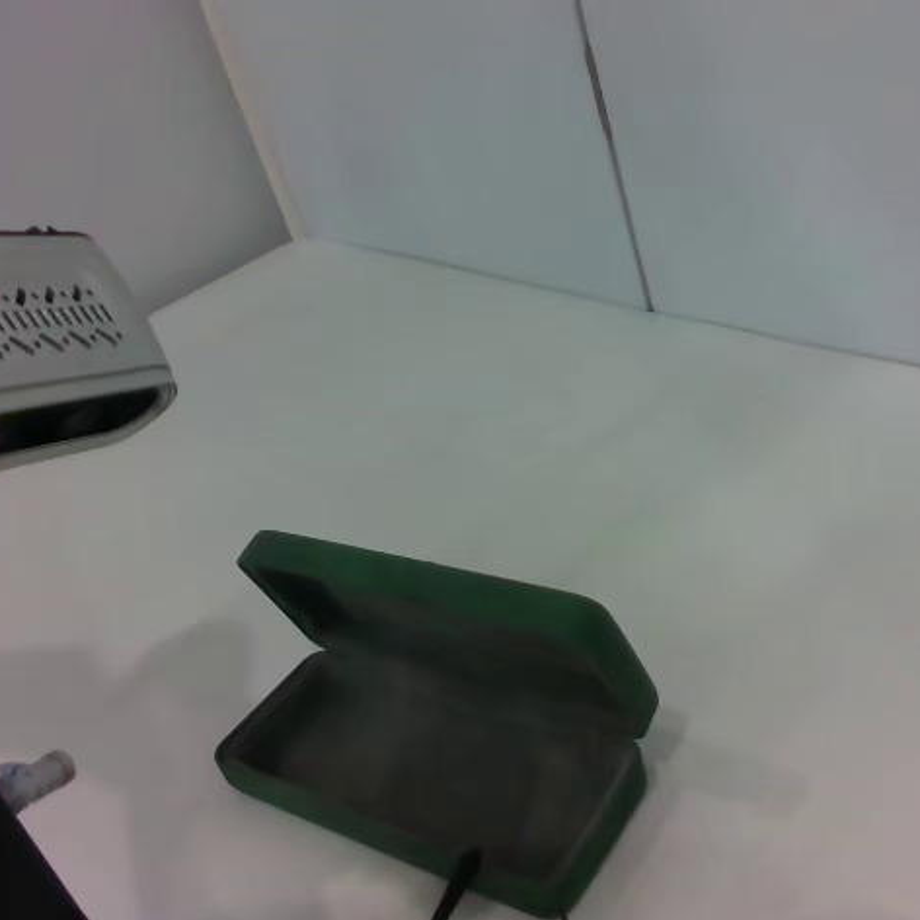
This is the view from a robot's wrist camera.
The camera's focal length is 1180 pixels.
The width across the case works out to 101 mm.
